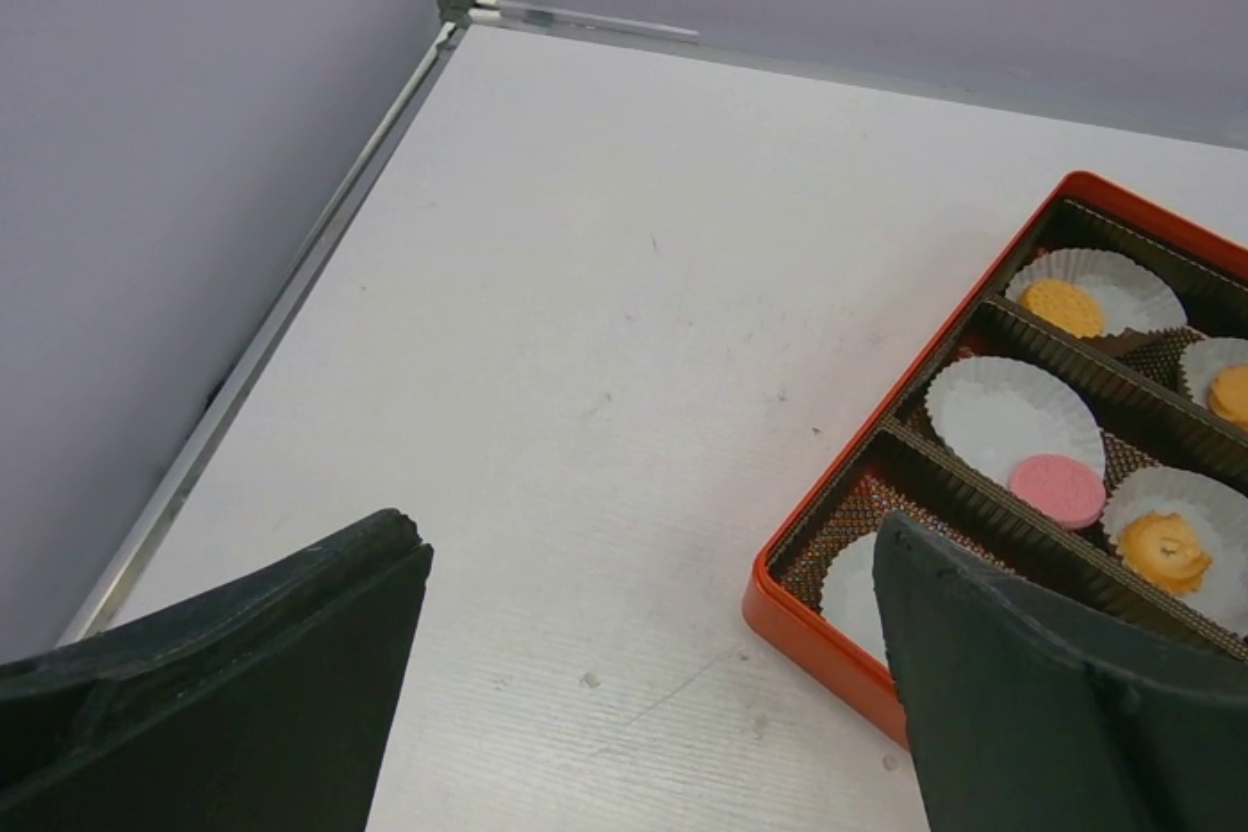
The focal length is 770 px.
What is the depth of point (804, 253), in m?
0.484
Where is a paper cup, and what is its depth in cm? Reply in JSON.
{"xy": [1247, 578], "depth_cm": 36.5}
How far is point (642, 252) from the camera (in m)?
0.483
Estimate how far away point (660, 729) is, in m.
0.341
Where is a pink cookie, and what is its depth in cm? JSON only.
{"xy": [1052, 481], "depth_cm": 38.7}
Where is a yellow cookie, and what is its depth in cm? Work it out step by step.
Position in the image: (1052, 298)
Edges: (1029, 286), (1102, 325)
Span in the image = sqrt((1102 - 1029)^2 + (325 - 286)^2) = 83 px
Physical span ≈ 4.6 cm
Distance from the camera = focal length * physical span / span in the image = 770 * 4.6 / 83 = 42.7 cm
